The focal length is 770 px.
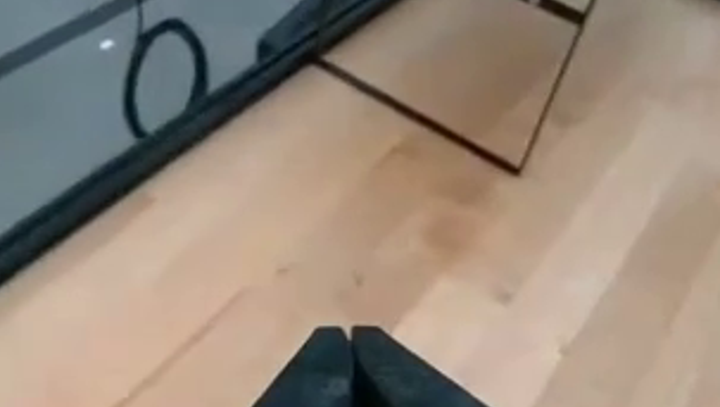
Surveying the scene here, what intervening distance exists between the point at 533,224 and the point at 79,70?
61.20 inches

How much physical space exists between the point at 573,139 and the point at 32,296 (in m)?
0.45

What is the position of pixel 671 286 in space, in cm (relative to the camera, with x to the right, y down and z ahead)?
(22.0, 6.0, 56.8)

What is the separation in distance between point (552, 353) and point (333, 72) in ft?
1.00

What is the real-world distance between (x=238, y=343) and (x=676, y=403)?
0.28 meters

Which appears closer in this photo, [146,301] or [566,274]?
[146,301]

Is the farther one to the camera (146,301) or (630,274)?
(630,274)

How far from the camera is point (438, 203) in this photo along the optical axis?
1.916 ft

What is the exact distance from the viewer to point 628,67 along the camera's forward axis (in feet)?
2.46

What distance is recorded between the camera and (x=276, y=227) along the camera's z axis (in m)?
0.54

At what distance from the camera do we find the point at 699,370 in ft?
1.71

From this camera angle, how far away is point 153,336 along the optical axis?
18.13 inches

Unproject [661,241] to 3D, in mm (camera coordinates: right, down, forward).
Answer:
(224, 29, 597)

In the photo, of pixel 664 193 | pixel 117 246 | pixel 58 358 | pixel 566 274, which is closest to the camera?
pixel 58 358

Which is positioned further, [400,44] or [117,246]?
[400,44]

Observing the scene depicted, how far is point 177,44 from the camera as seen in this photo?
1892 millimetres

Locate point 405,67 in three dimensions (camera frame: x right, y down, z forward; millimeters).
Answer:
(38, -120, 694)

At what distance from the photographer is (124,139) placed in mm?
1723

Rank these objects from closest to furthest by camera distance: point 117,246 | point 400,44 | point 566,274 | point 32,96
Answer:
point 117,246, point 566,274, point 400,44, point 32,96

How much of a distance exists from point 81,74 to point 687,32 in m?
1.46

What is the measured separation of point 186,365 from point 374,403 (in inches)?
15.29

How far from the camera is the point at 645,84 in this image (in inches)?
28.97

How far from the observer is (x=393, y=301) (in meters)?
0.51
